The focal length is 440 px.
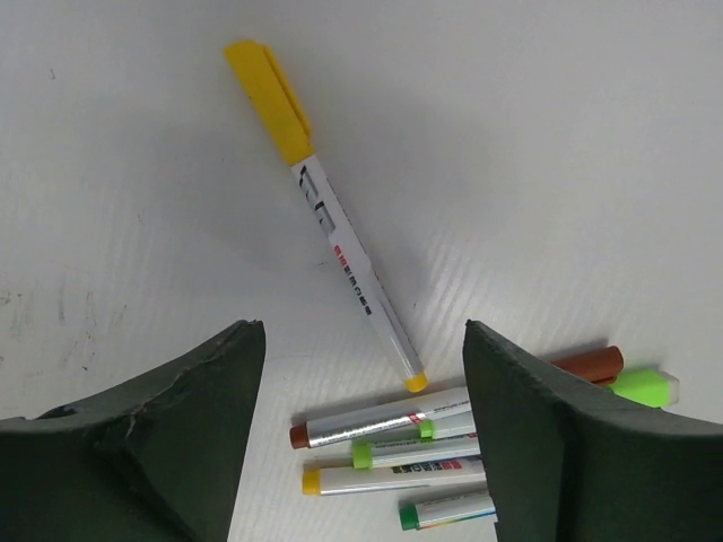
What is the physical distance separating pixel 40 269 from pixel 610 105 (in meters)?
0.220

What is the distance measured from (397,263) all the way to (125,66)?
4.57 inches

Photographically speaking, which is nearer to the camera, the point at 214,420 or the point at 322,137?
the point at 214,420

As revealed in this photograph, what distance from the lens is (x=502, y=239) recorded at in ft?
0.571

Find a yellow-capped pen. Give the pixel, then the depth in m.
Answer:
[339,226], 0.162 m

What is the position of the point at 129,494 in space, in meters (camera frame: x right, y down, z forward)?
(-0.036, 0.034, 0.068)

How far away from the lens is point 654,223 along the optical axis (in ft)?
0.586

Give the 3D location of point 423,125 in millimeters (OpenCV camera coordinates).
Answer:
(22, -54, 160)

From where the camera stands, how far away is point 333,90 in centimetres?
15.5

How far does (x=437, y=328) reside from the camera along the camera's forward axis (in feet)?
0.593

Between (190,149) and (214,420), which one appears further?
(190,149)

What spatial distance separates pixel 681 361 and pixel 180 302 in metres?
0.216

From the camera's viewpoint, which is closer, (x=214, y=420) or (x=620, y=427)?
(x=620, y=427)

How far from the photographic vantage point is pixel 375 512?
20.1 cm

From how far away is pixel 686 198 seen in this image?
0.177 metres

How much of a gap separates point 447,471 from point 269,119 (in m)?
0.159

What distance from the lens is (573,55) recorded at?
0.159 meters

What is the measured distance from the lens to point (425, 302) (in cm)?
17.7
